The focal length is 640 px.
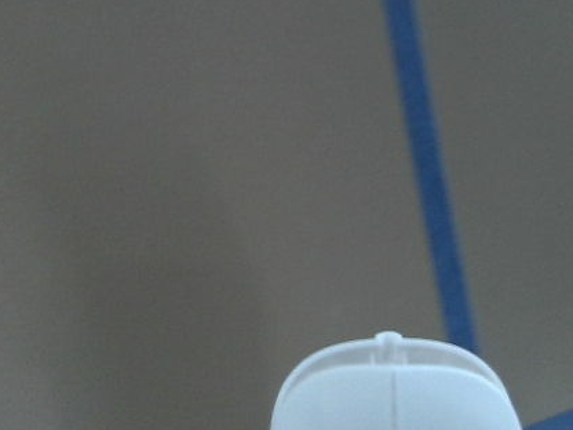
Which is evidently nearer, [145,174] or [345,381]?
[345,381]

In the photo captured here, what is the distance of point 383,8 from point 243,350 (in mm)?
123

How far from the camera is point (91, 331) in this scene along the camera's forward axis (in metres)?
0.212

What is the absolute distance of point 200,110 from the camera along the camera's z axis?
20.5 centimetres

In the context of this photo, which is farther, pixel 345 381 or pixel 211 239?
pixel 211 239

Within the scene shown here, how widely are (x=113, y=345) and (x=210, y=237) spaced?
0.045m

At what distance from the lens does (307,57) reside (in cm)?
20.8

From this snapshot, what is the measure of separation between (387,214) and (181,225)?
6.8 centimetres

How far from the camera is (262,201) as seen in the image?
0.211m

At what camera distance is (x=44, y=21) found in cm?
20.1

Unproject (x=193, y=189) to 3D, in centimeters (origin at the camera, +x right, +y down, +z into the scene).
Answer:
(-3.0, -0.8, 20.9)

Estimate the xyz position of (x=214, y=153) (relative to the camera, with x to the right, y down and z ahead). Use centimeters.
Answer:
(-2.3, -2.0, 20.9)

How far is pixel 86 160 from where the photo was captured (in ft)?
0.677

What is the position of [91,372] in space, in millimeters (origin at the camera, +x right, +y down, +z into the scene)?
(-61, 50, 213)

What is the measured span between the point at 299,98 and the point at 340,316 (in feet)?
0.243

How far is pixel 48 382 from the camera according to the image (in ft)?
0.698

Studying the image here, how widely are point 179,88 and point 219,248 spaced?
0.173 ft

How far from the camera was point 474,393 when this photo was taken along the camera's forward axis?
5.30 inches

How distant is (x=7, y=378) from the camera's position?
212mm

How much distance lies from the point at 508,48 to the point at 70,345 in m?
0.175
